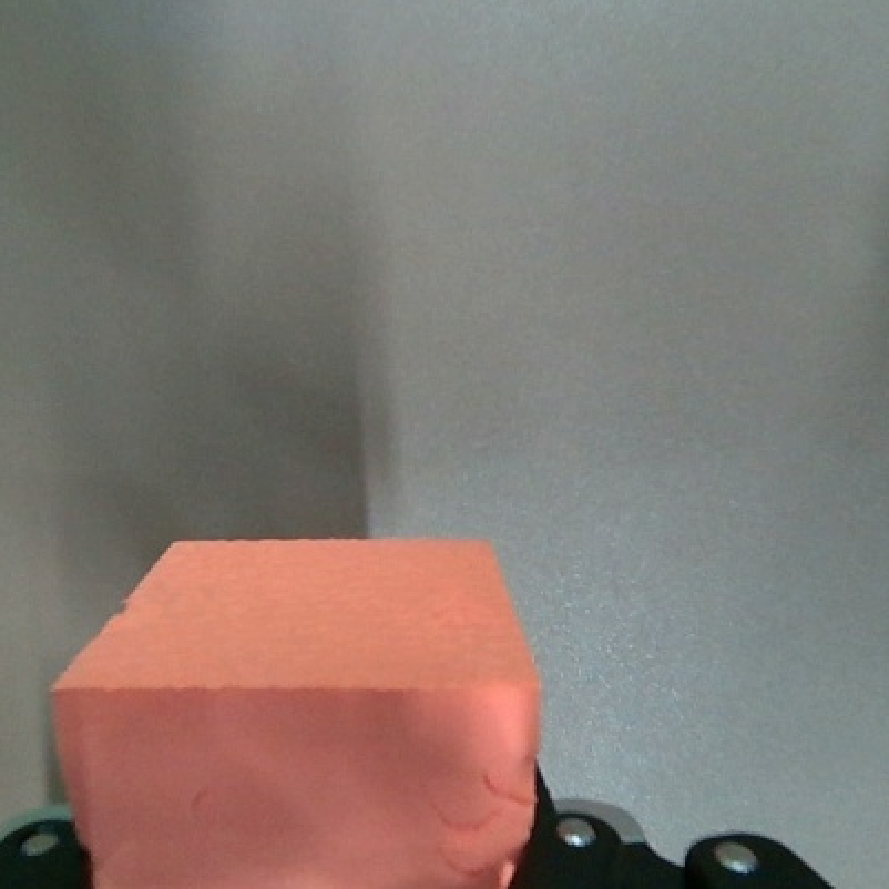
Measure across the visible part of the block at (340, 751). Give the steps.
True size ≈ 6.1 cm
Opposite edges: (60, 751), (535, 751)
Size in the image = 535 - 60 = 475 px
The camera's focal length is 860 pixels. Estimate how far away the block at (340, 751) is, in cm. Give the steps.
Depth = focal length · true size / size in the image = 860 · 6.1 / 475 = 11.0 cm
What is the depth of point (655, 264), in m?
0.234
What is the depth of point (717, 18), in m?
0.231
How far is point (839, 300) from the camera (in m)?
0.238
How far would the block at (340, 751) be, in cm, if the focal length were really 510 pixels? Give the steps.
Depth = focal length · true size / size in the image = 510 · 6.1 / 475 = 6.5 cm
